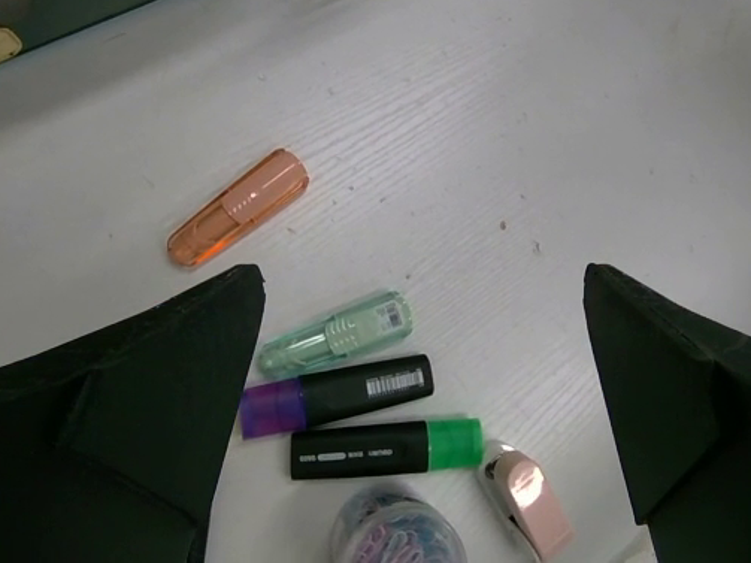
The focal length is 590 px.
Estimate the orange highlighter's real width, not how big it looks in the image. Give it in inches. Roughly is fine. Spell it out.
one inch

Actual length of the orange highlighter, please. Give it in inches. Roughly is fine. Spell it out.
three inches

